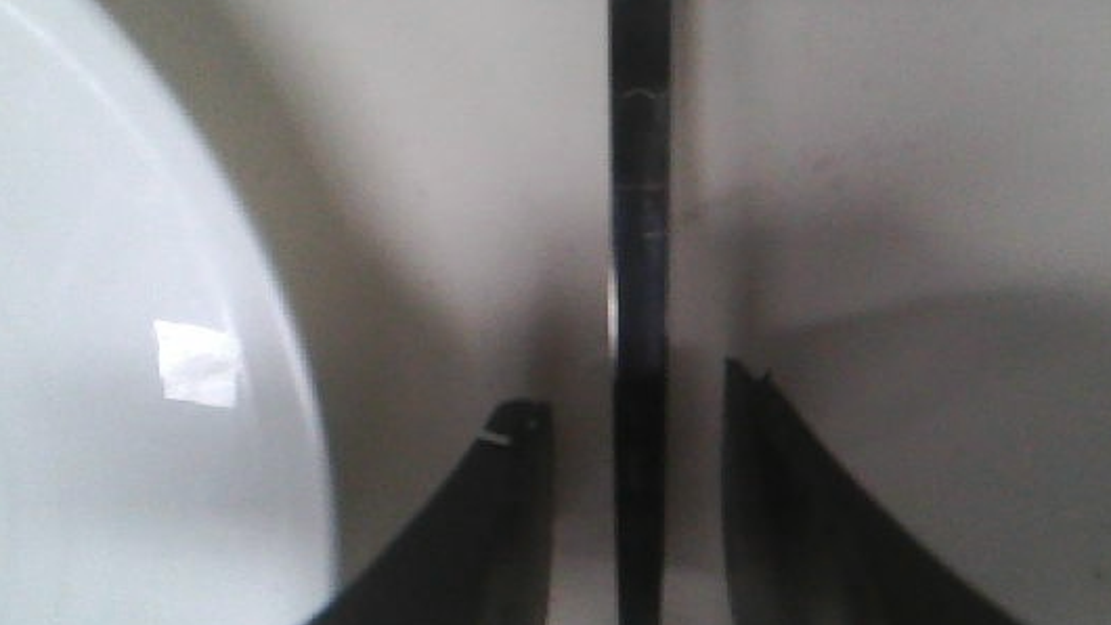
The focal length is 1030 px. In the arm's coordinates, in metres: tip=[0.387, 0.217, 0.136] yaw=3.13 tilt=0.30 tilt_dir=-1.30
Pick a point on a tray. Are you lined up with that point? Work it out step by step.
Tray: at (107, 342)
Where the gripper would land: (657, 447)
Error right in the picture ≈ -0.064 m
Error up in the picture ≈ 0.015 m
Picture right, in the arm's axes = (cos(yaw), sin(yaw)) = (cos(3.13), sin(3.13)) = (-1.000, 0.012)
Picture up, in the arm's axes = (-sin(yaw), cos(yaw)) = (-0.012, -1.000)
Move = error right * picture right + error up * picture up = -0.064 * (-1.000, 0.012) + 0.015 * (-0.012, -1.000) = (0.064, -0.016) m
Target = tip + move = (0.387, 0.217) + (0.064, -0.016) = (0.451, 0.201) m
Distance to move = sqrt(0.064^2 + (-0.016)^2) = 0.066 m
Lined up (within 0.02 m)? 0.066 >= 0.02, so no
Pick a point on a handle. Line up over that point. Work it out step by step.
Handle: at (642, 133)
Where the gripper would land: (657, 447)
Error right in the picture ≈ 0.000 m
Error up in the picture ≈ 0.038 m
Picture right, in the arm's axes = (cos(yaw), sin(yaw)) = (cos(3.13), sin(3.13)) = (-1.000, 0.012)
Picture up, in the arm's axes = (-sin(yaw), cos(yaw)) = (-0.012, -1.000)
Move = error right * picture right + error up * picture up = 0.000 * (-1.000, 0.012) + 0.038 * (-0.012, -1.000) = (0.000, -0.038) m
Target = tip + move = (0.387, 0.217) + (0.000, -0.038) = (0.387, 0.179) m
Distance to move = sqrt(0.000^2 + (-0.038)^2) = 0.038 m
Lined up before moving (within 0.02 m)? 0.038 >= 0.02, so no
